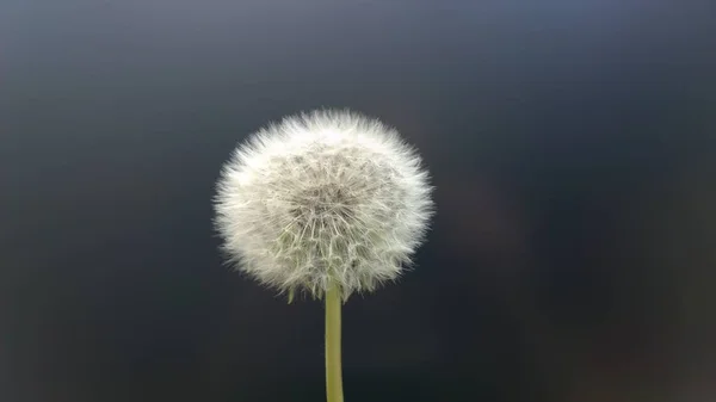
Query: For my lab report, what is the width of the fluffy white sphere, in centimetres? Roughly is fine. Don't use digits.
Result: four centimetres
